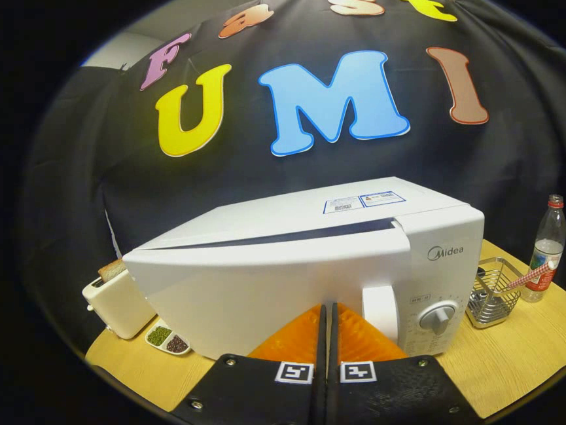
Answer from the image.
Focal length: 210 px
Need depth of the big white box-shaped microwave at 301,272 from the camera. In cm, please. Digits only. 13.5
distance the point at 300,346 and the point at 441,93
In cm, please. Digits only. 61.6
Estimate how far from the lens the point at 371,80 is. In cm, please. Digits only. 39.6
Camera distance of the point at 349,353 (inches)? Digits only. 3.0
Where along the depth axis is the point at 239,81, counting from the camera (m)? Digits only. 0.500
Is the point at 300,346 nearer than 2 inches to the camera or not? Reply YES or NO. NO
